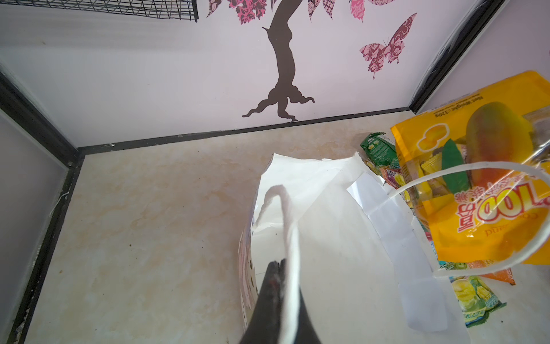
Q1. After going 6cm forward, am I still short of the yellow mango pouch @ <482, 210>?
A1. Yes

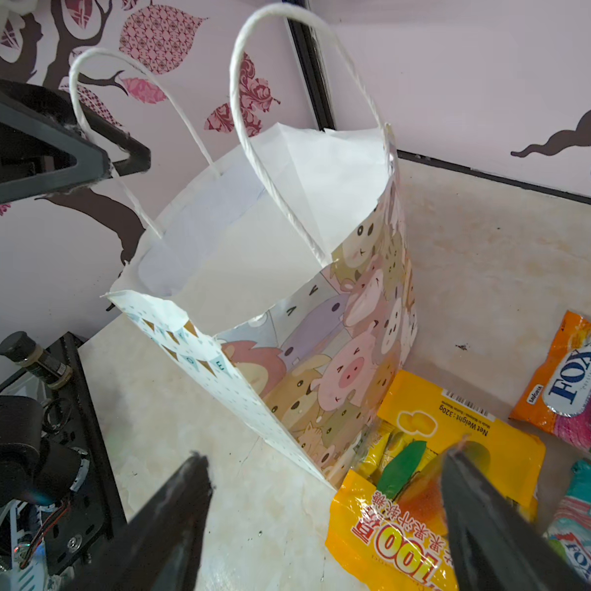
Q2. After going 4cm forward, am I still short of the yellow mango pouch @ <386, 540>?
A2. Yes

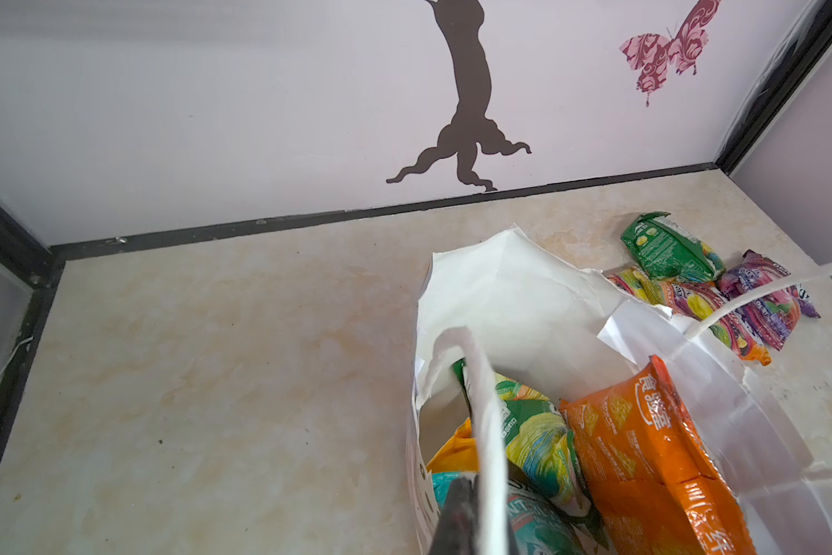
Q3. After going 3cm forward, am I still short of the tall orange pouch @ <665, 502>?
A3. Yes

